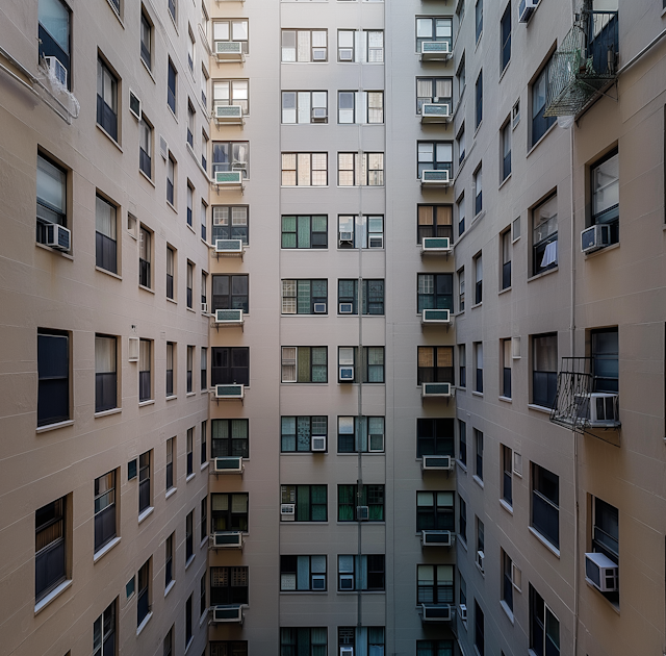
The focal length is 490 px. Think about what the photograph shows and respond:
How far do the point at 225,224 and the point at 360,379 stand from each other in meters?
8.08

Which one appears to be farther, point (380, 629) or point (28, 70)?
point (380, 629)

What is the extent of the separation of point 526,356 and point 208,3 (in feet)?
58.1

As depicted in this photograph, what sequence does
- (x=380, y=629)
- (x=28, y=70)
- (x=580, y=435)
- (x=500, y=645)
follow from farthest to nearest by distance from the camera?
1. (x=380, y=629)
2. (x=500, y=645)
3. (x=580, y=435)
4. (x=28, y=70)

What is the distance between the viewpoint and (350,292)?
64.1 feet

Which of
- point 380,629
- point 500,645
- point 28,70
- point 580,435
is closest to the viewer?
point 28,70

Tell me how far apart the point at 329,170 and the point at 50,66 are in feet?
42.8

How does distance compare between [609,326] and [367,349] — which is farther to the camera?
[367,349]

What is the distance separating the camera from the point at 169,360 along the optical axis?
1445cm

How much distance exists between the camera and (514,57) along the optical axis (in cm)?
1205

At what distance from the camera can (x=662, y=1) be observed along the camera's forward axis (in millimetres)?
6426

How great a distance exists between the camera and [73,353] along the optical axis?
8555mm

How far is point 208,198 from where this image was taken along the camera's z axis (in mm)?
18906

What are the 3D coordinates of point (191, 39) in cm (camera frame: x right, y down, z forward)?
(-481, -985, 1673)

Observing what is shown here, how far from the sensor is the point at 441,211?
64.3ft

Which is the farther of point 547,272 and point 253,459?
point 253,459

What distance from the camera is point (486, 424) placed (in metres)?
14.7

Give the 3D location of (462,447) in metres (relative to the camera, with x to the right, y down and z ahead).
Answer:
(4.81, 4.42, 18.20)

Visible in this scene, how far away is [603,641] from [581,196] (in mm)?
7416

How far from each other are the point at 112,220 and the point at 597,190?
9.50 meters

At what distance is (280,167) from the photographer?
1941cm

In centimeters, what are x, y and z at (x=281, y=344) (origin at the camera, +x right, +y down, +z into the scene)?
(-202, 63, 1925)

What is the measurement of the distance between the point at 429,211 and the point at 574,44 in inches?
459
